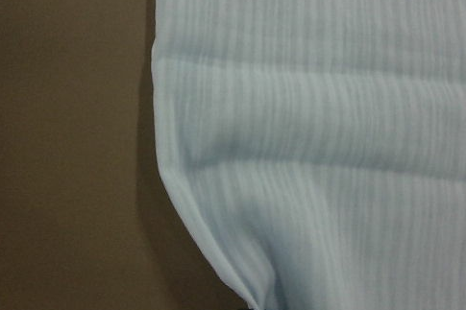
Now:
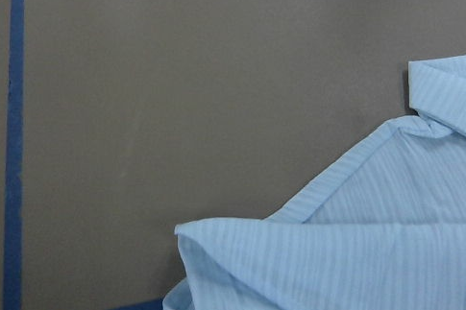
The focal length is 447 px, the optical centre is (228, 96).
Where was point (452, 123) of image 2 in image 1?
out of view
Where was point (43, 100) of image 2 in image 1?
out of view
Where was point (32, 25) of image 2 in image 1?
out of view
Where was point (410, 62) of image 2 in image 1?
out of view
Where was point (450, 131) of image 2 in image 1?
out of view
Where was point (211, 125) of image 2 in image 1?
out of view
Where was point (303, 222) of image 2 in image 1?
out of view
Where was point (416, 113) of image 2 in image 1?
out of view
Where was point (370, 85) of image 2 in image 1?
out of view
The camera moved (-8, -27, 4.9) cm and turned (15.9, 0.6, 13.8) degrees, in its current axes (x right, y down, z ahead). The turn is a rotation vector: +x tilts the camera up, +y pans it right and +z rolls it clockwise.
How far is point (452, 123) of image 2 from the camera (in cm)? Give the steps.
Match in image 1: out of view, so can't triangulate
Estimated depth: about 29.9 cm
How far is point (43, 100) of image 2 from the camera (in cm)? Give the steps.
Match in image 1: out of view, so can't triangulate
Estimated depth: about 30.2 cm
